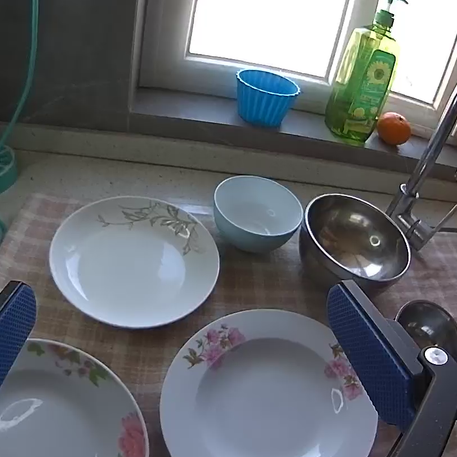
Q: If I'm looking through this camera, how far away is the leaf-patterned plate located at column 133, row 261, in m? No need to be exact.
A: 0.38 m
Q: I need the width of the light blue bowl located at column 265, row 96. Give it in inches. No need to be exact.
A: 4 in
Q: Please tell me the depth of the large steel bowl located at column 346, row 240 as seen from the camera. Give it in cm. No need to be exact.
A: 39 cm
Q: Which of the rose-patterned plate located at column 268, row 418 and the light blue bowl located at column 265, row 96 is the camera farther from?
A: The light blue bowl
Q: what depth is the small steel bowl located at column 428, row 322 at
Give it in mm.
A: 301 mm
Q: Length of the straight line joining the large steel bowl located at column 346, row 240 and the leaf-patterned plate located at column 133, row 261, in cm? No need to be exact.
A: 26 cm
